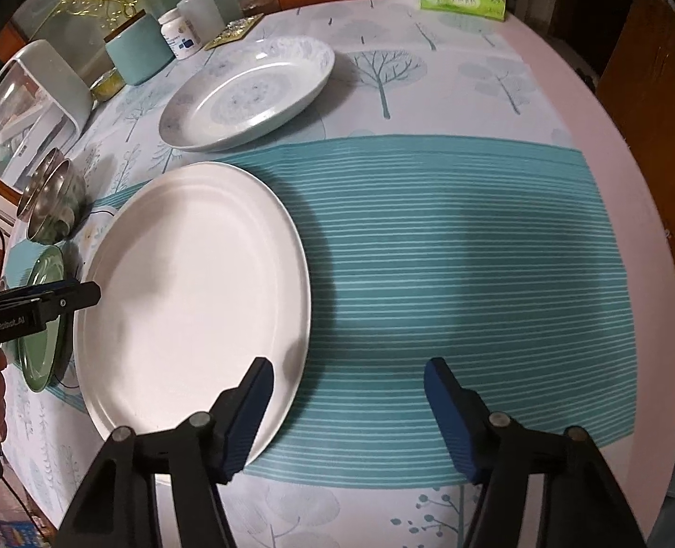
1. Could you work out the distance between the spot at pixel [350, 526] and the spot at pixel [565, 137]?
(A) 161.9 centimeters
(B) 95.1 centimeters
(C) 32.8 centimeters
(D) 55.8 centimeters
C
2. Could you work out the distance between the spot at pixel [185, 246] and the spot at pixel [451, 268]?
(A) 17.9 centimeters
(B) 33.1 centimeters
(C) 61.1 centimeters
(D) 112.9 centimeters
A
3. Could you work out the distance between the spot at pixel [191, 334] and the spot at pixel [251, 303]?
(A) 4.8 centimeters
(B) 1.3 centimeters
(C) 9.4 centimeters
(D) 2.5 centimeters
A
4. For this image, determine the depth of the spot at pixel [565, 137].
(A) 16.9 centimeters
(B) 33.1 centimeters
A
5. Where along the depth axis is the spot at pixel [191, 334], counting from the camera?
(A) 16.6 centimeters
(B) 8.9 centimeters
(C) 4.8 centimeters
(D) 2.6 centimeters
A
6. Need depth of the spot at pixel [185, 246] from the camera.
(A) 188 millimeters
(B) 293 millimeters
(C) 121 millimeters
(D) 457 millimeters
A
